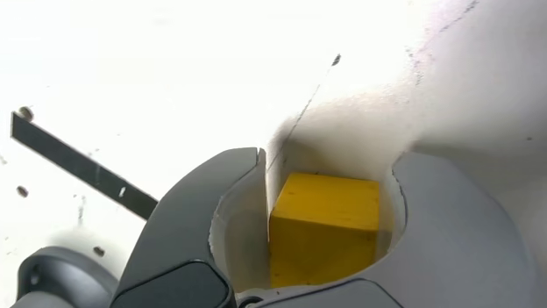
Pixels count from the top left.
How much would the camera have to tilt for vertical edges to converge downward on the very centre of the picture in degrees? 27°
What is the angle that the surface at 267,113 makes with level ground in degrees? 0°
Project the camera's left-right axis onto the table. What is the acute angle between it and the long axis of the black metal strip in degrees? 26°
